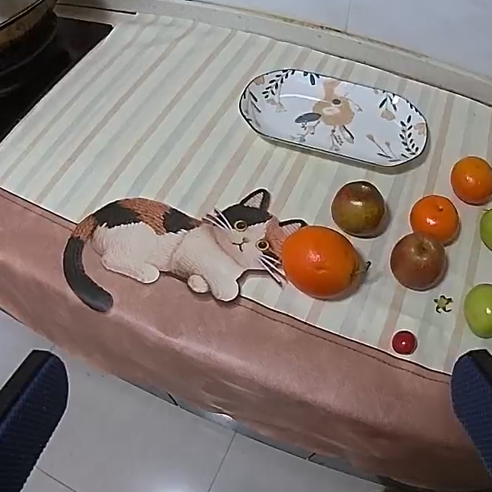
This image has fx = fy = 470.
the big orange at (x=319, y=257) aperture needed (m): 0.08
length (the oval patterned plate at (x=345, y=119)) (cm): 27
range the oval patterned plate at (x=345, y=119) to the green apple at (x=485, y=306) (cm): 33
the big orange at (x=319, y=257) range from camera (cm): 47
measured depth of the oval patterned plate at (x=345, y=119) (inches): 26
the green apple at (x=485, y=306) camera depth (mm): 458
